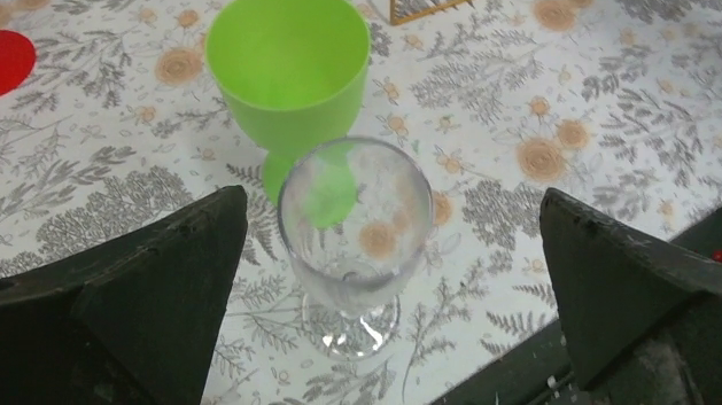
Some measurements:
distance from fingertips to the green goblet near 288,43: 180 mm
